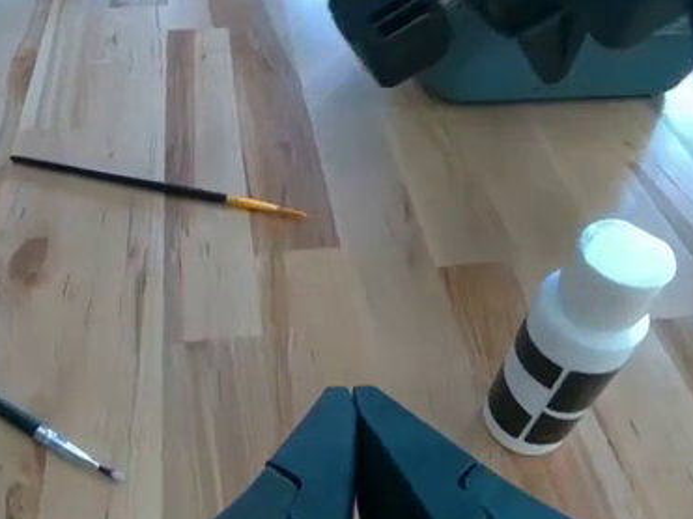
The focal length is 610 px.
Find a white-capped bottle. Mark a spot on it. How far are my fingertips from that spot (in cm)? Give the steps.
Where the fingertips would meet: pixel (362, 407), depth: about 10.9 cm
White-capped bottle: pixel (572, 350), depth: about 18.5 cm
Forward = object depth - fingertip depth = 18.5 - 10.9 = 7.6 cm
Right of the fingertips: about 7.1 cm
Down from the fingertips: about -0.4 cm
Distance = sqrt(forward^2 + right^2 + down^2) = sqrt(7.6^2 + 7.1^2 + (-0.4)^2) = 10.4 cm
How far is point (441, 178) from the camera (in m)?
0.34
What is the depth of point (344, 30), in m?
0.24
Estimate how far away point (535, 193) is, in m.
0.34
